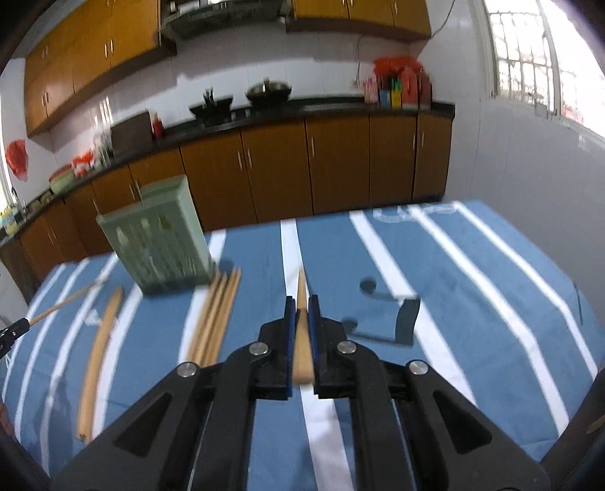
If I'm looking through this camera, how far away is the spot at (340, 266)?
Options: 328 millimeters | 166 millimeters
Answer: 328 millimeters
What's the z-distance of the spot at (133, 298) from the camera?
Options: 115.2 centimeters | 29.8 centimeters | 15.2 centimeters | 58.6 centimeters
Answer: 29.8 centimeters
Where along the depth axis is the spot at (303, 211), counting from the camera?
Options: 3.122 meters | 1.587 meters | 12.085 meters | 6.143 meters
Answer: 1.587 meters
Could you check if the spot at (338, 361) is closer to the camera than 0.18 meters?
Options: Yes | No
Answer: Yes
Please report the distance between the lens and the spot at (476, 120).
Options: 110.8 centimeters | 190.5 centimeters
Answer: 110.8 centimeters
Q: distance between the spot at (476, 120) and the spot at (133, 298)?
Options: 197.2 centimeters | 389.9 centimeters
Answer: 197.2 centimeters
